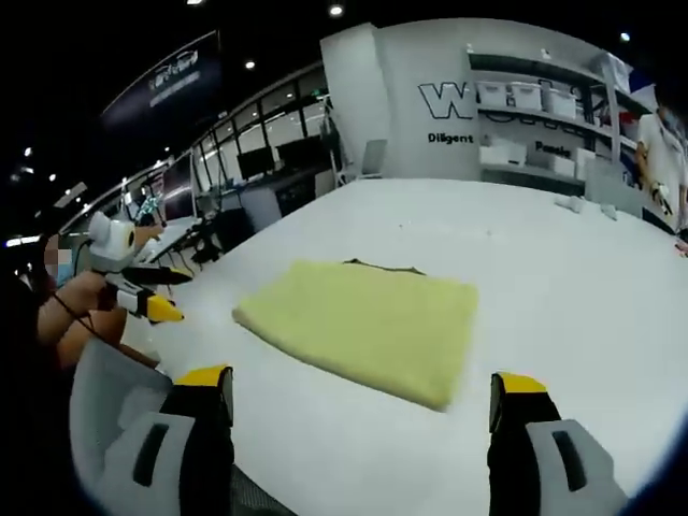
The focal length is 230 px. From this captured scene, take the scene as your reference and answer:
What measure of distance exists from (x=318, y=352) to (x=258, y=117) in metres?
4.793

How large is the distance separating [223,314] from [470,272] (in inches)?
18.25

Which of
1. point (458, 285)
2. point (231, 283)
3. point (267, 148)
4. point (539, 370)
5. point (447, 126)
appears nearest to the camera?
point (539, 370)

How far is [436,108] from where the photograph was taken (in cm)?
197.6

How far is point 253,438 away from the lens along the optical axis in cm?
18.0

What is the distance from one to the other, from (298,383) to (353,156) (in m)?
2.647

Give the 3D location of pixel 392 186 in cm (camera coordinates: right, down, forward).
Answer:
(16.2, -37.1, 96.2)

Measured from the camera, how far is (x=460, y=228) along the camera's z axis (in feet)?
1.687

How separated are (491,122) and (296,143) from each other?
282.4cm

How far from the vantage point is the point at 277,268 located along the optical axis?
49.3cm

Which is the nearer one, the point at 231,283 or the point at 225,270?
the point at 231,283

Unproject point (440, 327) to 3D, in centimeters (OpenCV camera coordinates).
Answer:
(11.0, 7.6, 27.8)

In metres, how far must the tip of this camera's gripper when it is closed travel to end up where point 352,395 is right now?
0.125

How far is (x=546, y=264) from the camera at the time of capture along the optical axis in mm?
334

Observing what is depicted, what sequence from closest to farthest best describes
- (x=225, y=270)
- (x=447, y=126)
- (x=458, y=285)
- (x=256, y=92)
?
(x=458, y=285), (x=225, y=270), (x=447, y=126), (x=256, y=92)

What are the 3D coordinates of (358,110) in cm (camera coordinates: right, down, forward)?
(2.0, -180.2, 211.2)

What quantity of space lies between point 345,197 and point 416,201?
0.321m

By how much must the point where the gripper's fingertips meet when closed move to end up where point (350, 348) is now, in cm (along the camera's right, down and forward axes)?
(-1.9, 4.6, 14.9)

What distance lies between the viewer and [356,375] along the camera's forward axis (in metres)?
0.241

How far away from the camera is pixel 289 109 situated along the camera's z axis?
3137 mm

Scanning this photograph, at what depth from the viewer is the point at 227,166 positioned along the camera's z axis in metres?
4.368

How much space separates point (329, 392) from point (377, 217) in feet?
1.708

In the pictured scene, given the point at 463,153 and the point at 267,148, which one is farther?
the point at 267,148

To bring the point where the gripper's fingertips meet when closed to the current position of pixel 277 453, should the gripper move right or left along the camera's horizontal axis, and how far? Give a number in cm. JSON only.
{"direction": "left", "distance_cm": 9.2}

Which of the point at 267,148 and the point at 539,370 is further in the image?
the point at 267,148

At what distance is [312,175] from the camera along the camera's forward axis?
94.15 inches

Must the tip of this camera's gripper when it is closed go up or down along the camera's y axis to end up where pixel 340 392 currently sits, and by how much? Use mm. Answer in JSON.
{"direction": "down", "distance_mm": 82}
